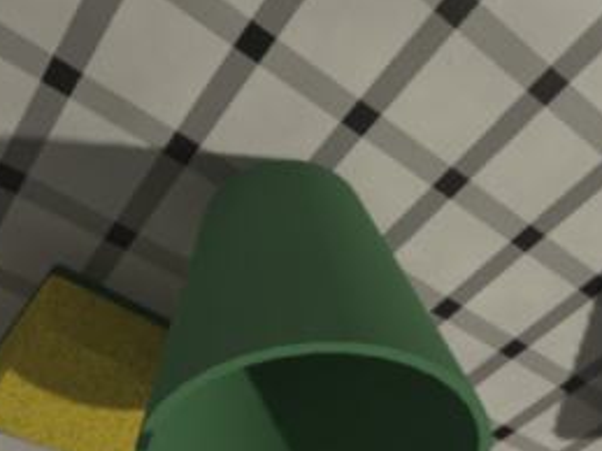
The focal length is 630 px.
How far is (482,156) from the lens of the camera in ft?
0.758

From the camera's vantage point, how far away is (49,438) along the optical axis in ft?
0.780

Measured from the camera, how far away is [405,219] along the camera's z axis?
0.243 metres

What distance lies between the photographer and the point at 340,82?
21.1 centimetres

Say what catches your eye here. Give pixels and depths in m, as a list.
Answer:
- cup (305, 414): 0.212 m
- sponge (75, 370): 0.218 m

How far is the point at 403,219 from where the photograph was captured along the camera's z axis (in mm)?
243

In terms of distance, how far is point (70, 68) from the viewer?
19.9cm

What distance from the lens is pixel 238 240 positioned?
177 mm

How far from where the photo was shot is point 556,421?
32.1 cm
